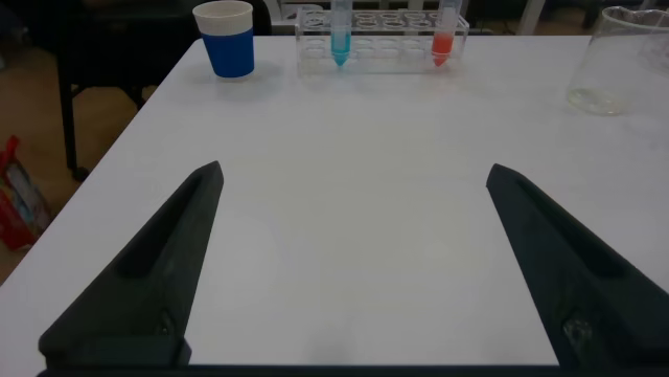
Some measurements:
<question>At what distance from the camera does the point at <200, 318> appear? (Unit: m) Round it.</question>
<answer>0.23 m</answer>
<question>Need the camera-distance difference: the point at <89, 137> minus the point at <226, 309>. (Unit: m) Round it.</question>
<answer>1.40 m</answer>
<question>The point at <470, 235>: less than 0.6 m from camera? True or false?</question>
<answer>True</answer>
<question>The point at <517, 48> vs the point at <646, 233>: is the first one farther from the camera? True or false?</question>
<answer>True</answer>
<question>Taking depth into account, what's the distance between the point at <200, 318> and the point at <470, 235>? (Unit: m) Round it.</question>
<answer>0.22 m</answer>
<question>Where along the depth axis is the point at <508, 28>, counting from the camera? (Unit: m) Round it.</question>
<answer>2.75 m</answer>
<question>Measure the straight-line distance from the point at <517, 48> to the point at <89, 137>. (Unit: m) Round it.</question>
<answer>1.83 m</answer>
